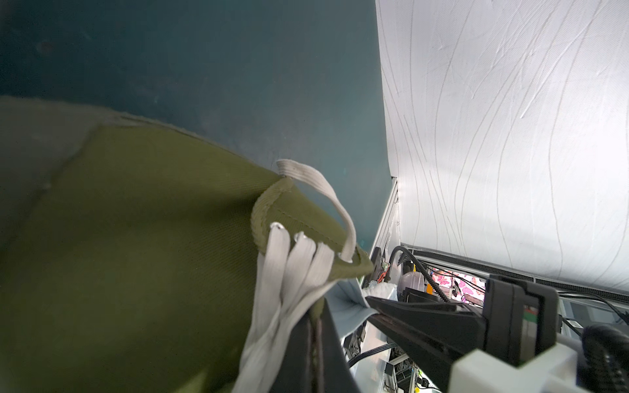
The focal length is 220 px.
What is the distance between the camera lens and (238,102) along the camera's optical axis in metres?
0.15

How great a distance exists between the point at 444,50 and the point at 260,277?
47.3cm

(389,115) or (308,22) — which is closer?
(308,22)

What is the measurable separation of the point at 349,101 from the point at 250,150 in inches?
7.46

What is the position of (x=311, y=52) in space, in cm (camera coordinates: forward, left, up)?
(21.1, 0.0, 12.4)

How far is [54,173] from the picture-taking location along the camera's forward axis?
0.261 ft

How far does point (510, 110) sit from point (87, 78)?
0.56m

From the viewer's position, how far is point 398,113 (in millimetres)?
493

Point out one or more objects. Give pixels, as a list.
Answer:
- shoe [136, 238]

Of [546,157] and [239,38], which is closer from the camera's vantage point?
[239,38]

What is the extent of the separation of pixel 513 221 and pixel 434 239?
201 millimetres

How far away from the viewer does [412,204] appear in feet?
2.11

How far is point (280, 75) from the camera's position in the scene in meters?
0.18

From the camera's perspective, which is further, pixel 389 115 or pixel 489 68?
pixel 389 115

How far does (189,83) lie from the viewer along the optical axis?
11.9cm

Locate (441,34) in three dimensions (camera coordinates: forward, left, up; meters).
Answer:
(0.376, -0.222, 0.251)

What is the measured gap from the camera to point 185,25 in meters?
0.11

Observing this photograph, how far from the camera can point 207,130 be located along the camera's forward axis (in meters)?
0.13
